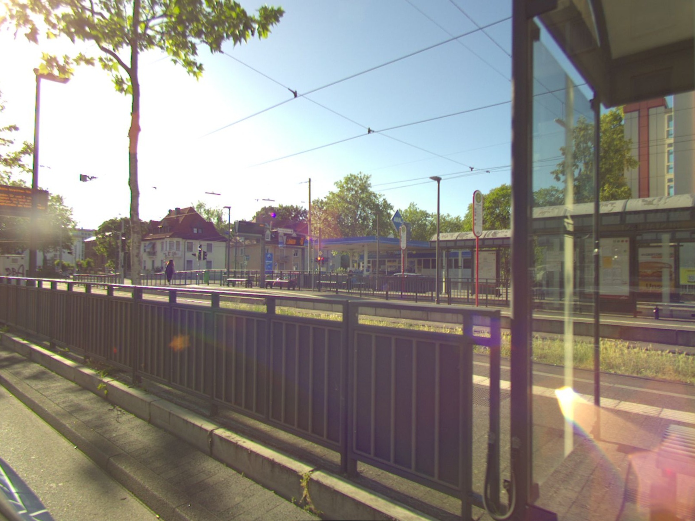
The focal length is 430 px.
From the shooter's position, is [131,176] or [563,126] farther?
[131,176]

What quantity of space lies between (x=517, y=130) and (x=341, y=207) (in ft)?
219

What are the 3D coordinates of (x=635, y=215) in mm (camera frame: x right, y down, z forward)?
(6990, -1066, 10511)

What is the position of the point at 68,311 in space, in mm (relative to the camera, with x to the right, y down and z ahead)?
(-3618, 636, 5640)

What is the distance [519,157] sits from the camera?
1.82 meters

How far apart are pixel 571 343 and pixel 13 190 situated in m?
15.2

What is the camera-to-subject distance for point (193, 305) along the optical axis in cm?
1955

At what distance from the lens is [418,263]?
62.4 metres

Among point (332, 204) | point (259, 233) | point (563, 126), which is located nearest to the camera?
point (563, 126)

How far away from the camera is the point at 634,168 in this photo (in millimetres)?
38138

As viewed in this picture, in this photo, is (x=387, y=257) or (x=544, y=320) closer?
(x=544, y=320)

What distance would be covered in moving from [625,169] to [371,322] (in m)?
41.8

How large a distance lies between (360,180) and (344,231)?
913 centimetres

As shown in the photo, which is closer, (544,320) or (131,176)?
(131,176)

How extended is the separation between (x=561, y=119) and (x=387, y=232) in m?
74.3

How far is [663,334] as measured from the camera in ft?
30.0

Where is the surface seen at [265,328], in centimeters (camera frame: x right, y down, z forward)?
(-210, 170, 1115)

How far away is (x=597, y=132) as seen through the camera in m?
2.89

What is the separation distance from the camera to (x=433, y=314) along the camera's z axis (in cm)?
1281

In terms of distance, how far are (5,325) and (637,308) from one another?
48.6 feet

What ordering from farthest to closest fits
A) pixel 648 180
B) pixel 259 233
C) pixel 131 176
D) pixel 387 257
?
1. pixel 387 257
2. pixel 648 180
3. pixel 259 233
4. pixel 131 176

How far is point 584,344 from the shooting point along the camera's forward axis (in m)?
9.06

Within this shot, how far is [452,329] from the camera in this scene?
1109 cm
